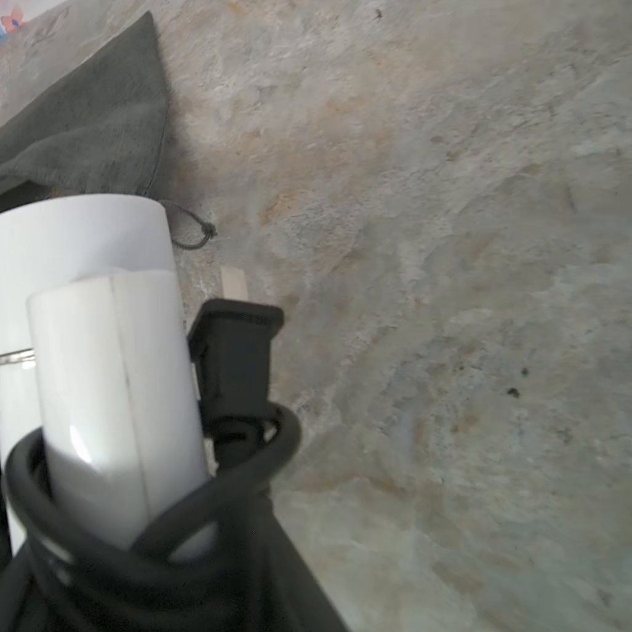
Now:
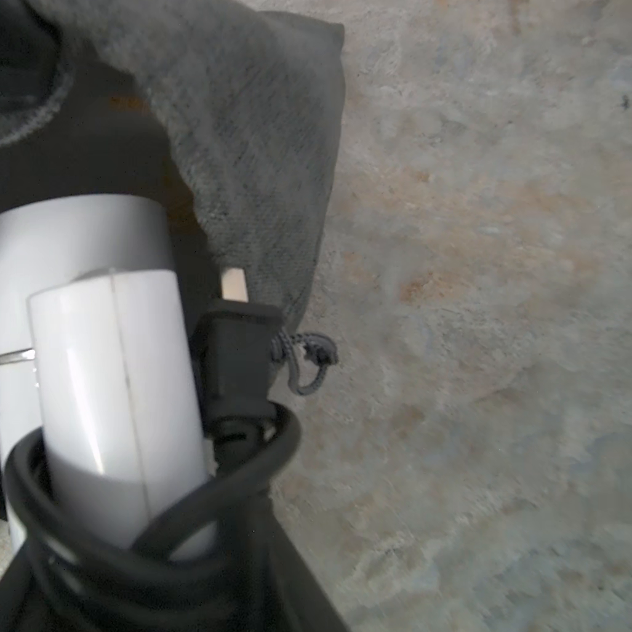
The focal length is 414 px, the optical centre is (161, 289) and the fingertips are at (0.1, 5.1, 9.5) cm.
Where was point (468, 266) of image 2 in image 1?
[302, 178]
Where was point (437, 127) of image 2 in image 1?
[256, 96]
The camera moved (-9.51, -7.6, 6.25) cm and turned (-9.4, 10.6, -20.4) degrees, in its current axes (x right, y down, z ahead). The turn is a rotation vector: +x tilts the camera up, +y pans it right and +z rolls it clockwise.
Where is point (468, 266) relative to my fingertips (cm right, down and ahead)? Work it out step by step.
Same point in image 1: (302, 178)
Lens distortion: small
Without the rotation = (302, 178) rotated by (9.4, -10.6, 20.4) degrees = (268, 155)
Parallax in x = 268 - 468 = -200 px
Pixels from centre = 268 - 161 = 107 px
Depth = (focal length * move right - pixels from centre * move ahead) / parallax = (414 * (-9.51) - 107 * 6.25) / (-200) = (-3937.14 - 668.75) / (-200) = -4605.89 / (-200) = 23.0 cm
Right of the camera = (x - centre x) * depth / focal length = (468 - 161) * 23.0 / 414 = 17.1 cm
Down from the camera = (y - centre y) * depth / focal length = (266 - 289) * 23.0 / 414 = -1.3 cm
From the fingertips = (right, down, depth) - fingertips = (17.1, -1.3, 23.0) - (0.1, 5.1, 9.5) = (17.0, -6.4, 13.5) cm
Between the fingers? no
